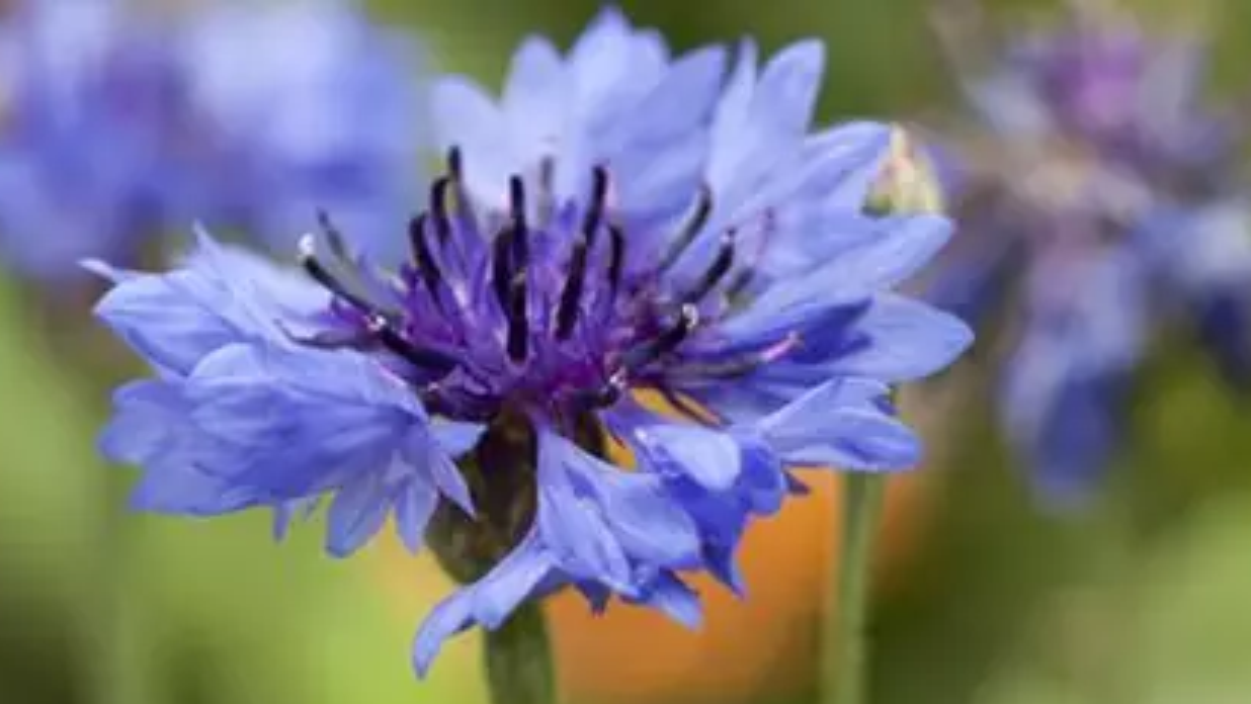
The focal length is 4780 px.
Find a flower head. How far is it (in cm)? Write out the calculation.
Location: (560, 335)
Opposite edges: (110, 450), (948, 232)
Size in the image = sqrt((948 - 110)^2 + (450 - 232)^2) = 866 px
Actual size ≈ 4.1 cm
Depth = focal length * actual size / size in the image = 4780 * 4.1 / 866 = 22.6 cm
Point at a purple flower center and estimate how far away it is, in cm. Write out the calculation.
Location: (532, 301)
Opposite edges: (308, 271), (727, 301)
Size in the image = sqrt((727 - 308)^2 + (301 - 271)^2) = 420 px
Actual size ≈ 2.0 cm
Depth = focal length * actual size / size in the image = 4780 * 2.0 / 420 = 22.8 cm
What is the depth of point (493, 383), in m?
0.228
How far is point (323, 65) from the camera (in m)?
0.333
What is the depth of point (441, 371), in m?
0.227
